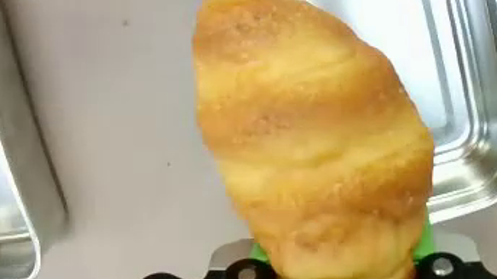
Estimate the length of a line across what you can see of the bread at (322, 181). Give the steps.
True span ≈ 4.4 cm
Opposite edges: (240, 215), (430, 137)
Apparent span = √((430 - 240)² + (215 - 137)²) = 205 px
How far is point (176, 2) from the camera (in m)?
0.28
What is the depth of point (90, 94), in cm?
29.1
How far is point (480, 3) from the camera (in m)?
0.24
